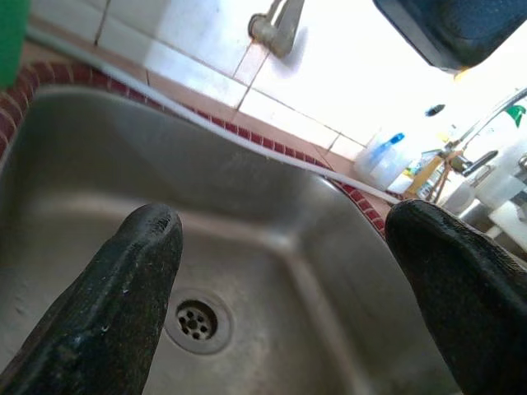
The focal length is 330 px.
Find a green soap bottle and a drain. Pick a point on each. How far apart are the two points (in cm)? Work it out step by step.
Green soap bottle: at (13, 30), depth ≈ 20.6 cm
Drain: at (198, 320), depth ≈ 38.1 cm
Difference in the image plane ≈ 25.8 cm
Depth difference = 38.1 − 20.6 = 17.5 cm
Distance = √(difference in the image plane² + depth difference²) = √(25.8² + 17.5²) = 31.2 cm
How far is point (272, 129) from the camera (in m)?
0.505
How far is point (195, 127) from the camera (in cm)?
38.3
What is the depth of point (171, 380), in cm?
31.9
